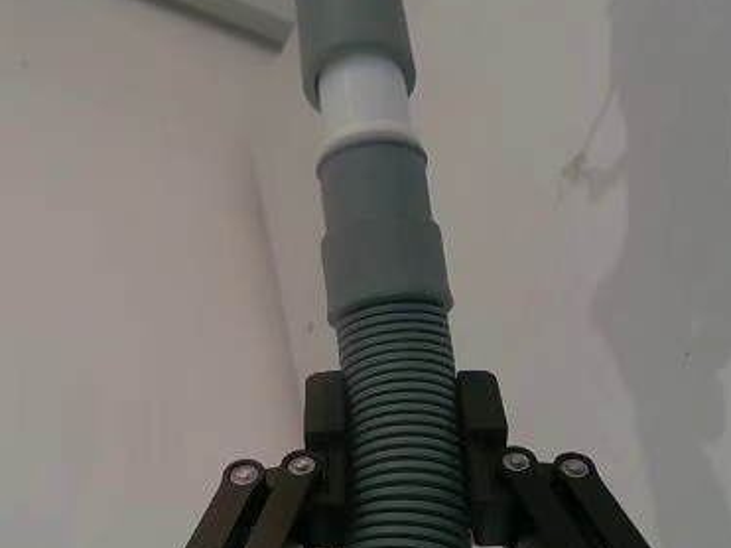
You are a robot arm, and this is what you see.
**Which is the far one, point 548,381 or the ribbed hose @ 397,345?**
Point 548,381

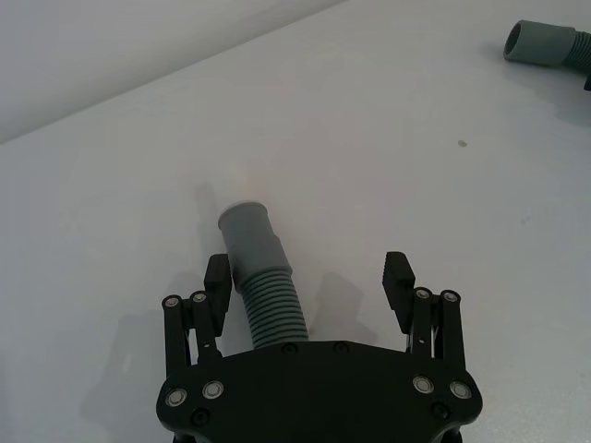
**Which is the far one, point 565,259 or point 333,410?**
Point 565,259

